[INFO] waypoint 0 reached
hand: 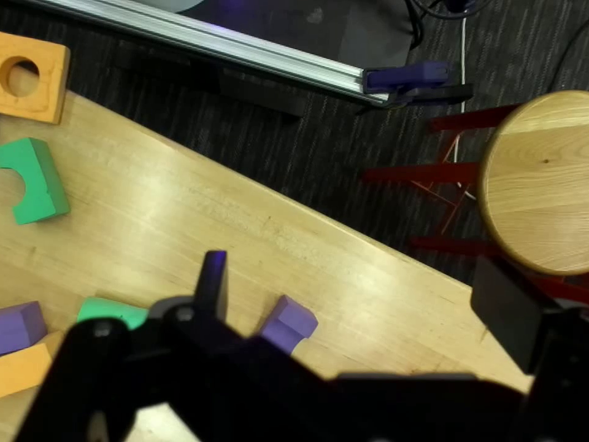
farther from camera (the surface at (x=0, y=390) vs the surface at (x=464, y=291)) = the surface at (x=464, y=291)
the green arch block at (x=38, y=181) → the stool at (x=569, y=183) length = 85cm
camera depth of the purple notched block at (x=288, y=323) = 44cm
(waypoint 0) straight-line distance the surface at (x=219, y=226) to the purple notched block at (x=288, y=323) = 12cm
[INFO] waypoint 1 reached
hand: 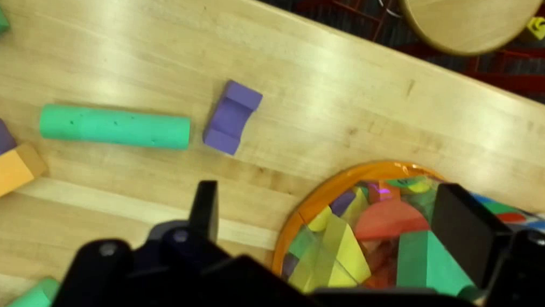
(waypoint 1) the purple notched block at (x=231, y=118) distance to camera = 44cm
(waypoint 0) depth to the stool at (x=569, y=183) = 84cm
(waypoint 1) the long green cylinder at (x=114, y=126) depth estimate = 41cm
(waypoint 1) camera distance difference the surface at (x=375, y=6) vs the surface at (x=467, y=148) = 94cm
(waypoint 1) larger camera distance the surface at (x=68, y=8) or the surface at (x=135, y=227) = the surface at (x=135, y=227)
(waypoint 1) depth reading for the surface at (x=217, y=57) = 45cm
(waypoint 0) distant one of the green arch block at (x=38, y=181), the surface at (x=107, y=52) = the surface at (x=107, y=52)
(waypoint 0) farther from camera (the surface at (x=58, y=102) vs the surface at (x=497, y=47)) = the surface at (x=497, y=47)
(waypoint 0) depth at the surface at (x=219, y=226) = 47cm
